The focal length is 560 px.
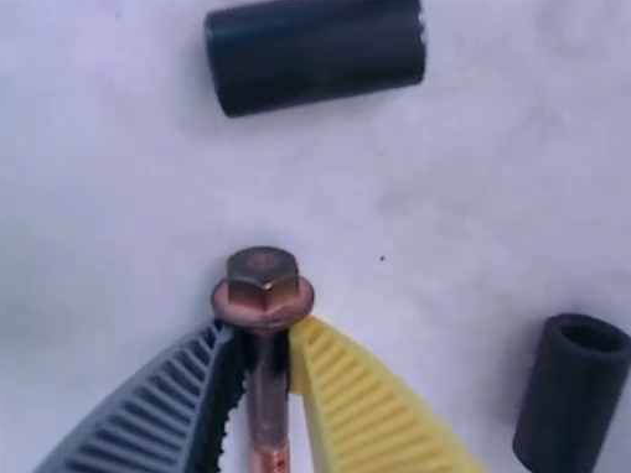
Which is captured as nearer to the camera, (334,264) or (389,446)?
(389,446)

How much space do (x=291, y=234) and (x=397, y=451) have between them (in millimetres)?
51

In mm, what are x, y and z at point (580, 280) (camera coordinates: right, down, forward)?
(59, 10, 127)

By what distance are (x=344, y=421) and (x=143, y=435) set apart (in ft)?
0.111

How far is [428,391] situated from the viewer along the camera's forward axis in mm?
140

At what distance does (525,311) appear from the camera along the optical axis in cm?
13.1

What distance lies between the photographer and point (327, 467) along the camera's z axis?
0.090 metres

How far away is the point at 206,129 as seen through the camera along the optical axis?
11.4 cm

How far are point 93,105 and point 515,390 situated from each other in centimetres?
11.7

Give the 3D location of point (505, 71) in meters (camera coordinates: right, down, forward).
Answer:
(0.037, -0.032, 0.110)

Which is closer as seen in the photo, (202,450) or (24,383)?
(202,450)

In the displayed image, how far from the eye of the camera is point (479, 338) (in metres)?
0.134

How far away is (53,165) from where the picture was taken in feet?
0.382

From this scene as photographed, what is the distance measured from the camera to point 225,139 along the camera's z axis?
0.377ft

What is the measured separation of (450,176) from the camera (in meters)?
0.118

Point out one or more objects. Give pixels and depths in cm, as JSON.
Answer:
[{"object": "copper bolt", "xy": [265, 297], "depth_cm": 11.0}]

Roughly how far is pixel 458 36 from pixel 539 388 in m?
0.079
